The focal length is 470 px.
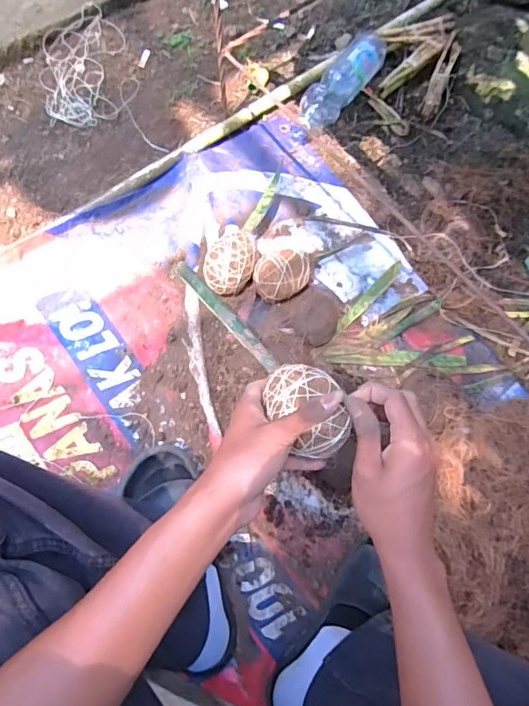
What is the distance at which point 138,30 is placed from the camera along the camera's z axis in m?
0.904

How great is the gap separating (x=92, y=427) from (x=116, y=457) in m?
0.053

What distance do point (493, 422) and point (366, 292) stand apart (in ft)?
0.852

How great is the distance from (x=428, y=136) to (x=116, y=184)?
55.1 cm

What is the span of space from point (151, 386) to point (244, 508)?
14.34 inches

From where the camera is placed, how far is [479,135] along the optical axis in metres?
0.836

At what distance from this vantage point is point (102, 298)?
0.703m

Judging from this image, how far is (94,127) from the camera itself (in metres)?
0.823

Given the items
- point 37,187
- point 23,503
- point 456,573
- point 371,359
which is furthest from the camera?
point 37,187

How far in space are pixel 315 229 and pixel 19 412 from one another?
52.7 centimetres

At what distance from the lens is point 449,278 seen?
0.732 meters

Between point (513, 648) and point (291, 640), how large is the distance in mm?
251

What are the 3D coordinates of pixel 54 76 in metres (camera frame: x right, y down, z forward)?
(-0.391, -0.515, 0.862)

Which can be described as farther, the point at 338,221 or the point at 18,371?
the point at 338,221

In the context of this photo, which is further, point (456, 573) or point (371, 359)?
point (371, 359)

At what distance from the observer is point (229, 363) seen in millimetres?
679

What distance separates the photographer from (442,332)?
2.295ft

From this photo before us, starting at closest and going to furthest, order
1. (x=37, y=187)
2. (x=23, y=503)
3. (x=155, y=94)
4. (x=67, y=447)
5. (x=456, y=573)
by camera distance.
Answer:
(x=23, y=503) → (x=456, y=573) → (x=67, y=447) → (x=37, y=187) → (x=155, y=94)

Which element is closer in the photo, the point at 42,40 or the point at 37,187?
the point at 37,187

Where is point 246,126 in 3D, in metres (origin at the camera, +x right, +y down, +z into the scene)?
(-0.031, -0.394, 0.813)

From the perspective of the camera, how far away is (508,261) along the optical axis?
74.8 centimetres

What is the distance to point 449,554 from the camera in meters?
0.491

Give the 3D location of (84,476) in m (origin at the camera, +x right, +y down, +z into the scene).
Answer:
(-0.241, 0.164, 0.615)
